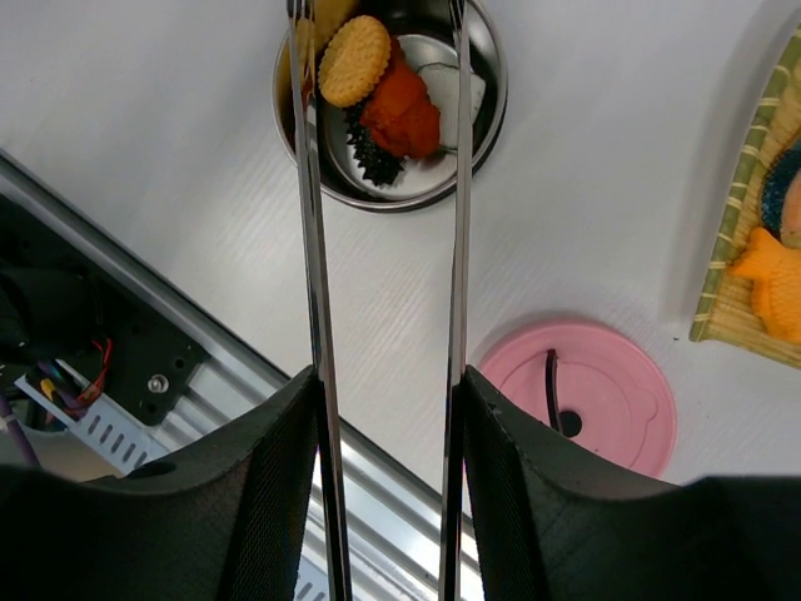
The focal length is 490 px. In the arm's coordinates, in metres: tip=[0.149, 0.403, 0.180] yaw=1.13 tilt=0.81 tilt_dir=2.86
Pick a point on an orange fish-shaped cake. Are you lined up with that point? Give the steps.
Orange fish-shaped cake: pixel (769, 263)
Spot straight below the gripper: (433, 317)
Gap right in the picture ≈ 0.174 m
Gap up in the picture ≈ 0.037 m
Picture right, in the arm's axes = (cos(yaw), sin(yaw)) = (cos(1.13), sin(1.13)) = (0.427, 0.904)
Picture up, in the arm's axes = (-sin(yaw), cos(yaw)) = (-0.904, 0.427)
Move = gap right · picture right + gap up · picture up = 0.174 · (0.427, 0.904) + 0.037 · (-0.904, 0.427) = (0.041, 0.173) m
New position = tip + move = (0.149, 0.403) + (0.041, 0.173) = (0.190, 0.576) m
Length of the move = √(0.041² + 0.173²) = 0.178 m
Lined up (within 0.02 m)? 0.178 ≥ 0.02, so no
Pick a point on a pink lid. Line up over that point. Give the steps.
Pink lid: pixel (613, 391)
Spot straight below the gripper: (433, 317)
Gap right in the picture ≈ 0.108 m
Gap up in the picture ≈ -0.039 m
Picture right, in the arm's axes = (cos(yaw), sin(yaw)) = (cos(1.13), sin(1.13)) = (0.427, 0.904)
Picture up, in the arm's axes = (-sin(yaw), cos(yaw)) = (-0.904, 0.427)
Move = gap right · picture right + gap up · picture up = 0.108 · (0.427, 0.904) + (-0.039) · (-0.904, 0.427) = (0.081, 0.081) m
New position = tip + move = (0.149, 0.403) + (0.081, 0.081) = (0.230, 0.484) m
Length of the move = √(0.081² + 0.081²) = 0.115 m
Lined up before moving (within 0.02 m)? 0.115 ≥ 0.02, so no
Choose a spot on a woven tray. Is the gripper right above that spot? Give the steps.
Woven tray: pixel (724, 318)
Spot straight below the gripper: (433, 317)
Gap right in the picture ≈ 0.159 m
Gap up in the picture ≈ 0.008 m
Picture right, in the arm's axes = (cos(yaw), sin(yaw)) = (cos(1.13), sin(1.13)) = (0.427, 0.904)
Picture up, in the arm's axes = (-sin(yaw), cos(yaw)) = (-0.904, 0.427)
Move = gap right · picture right + gap up · picture up = 0.159 · (0.427, 0.904) + 0.008 · (-0.904, 0.427) = (0.061, 0.147) m
New position = tip + move = (0.149, 0.403) + (0.061, 0.147) = (0.210, 0.550) m
Length of the move = √(0.061² + 0.147²) = 0.159 m
Lined up (within 0.02 m)? 0.159 ≥ 0.02, so no
